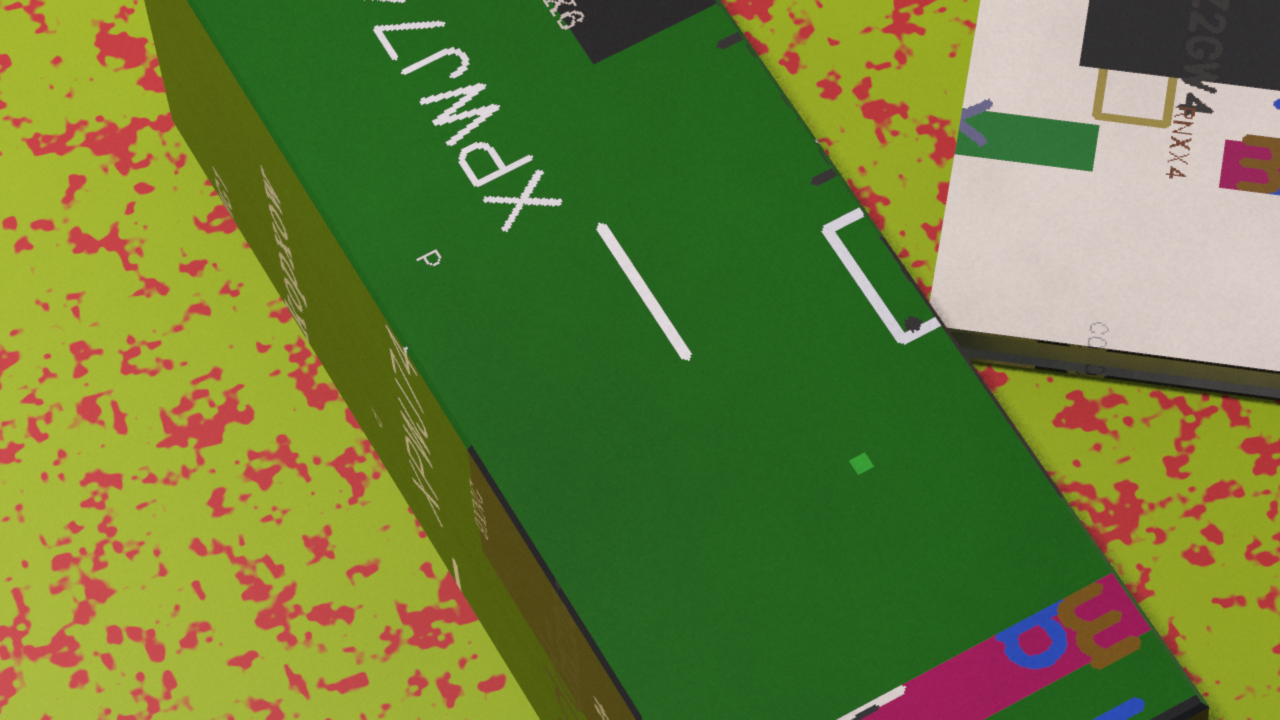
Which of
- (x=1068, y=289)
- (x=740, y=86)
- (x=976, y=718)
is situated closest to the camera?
(x=976, y=718)

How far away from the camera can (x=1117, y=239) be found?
768mm

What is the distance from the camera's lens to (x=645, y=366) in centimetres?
69.5

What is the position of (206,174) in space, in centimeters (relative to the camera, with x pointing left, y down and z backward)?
(7.0, -3.0, -79.0)

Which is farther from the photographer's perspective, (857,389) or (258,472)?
(258,472)

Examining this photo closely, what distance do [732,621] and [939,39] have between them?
157 millimetres

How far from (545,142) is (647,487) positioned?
0.194 feet

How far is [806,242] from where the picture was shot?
704 millimetres

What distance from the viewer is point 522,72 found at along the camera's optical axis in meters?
0.720

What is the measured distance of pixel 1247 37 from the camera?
786 mm

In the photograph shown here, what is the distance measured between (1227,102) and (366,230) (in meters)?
0.153

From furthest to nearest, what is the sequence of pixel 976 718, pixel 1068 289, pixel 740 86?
1. pixel 1068 289
2. pixel 740 86
3. pixel 976 718

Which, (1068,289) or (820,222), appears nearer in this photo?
(820,222)

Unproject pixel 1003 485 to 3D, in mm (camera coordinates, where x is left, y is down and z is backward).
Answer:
(-51, 18, -683)

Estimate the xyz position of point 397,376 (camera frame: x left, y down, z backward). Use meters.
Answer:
(0.035, 0.002, -0.715)

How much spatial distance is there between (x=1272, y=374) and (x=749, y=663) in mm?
128

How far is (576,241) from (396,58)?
0.137 ft

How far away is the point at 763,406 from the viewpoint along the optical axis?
27.20 inches

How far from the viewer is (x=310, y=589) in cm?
75.5

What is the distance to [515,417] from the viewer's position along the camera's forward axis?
27.24 inches

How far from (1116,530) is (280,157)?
14.3 centimetres

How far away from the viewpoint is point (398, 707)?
0.744 metres
